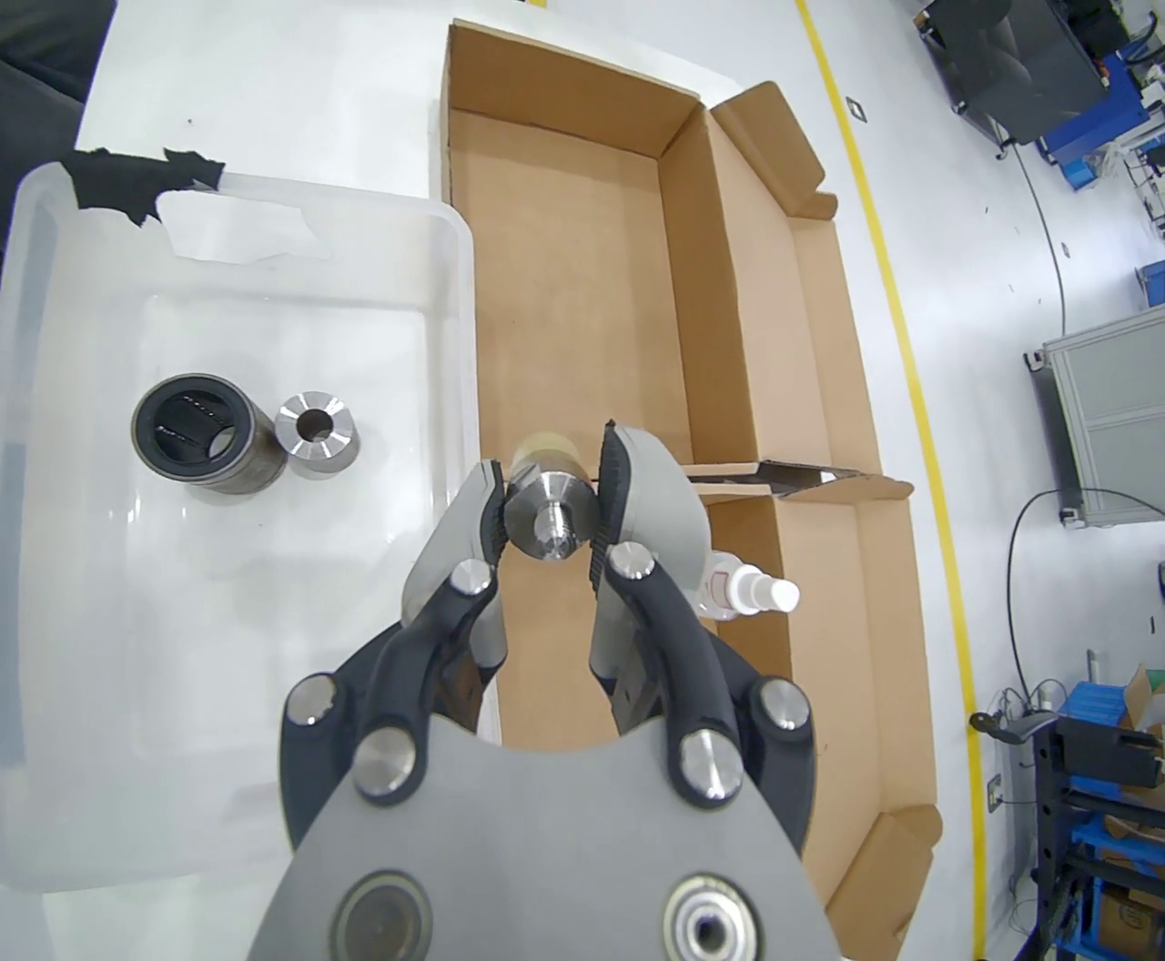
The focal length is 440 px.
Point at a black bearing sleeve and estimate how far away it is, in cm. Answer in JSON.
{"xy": [204, 440], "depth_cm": 24.7}
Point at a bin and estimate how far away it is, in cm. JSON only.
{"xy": [238, 227], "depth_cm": 21.8}
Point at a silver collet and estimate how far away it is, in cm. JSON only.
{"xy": [315, 434], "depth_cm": 24.5}
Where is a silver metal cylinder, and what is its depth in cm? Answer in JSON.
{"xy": [546, 520], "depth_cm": 10.9}
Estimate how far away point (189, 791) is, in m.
0.23
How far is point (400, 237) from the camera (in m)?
0.24
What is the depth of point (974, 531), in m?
1.61
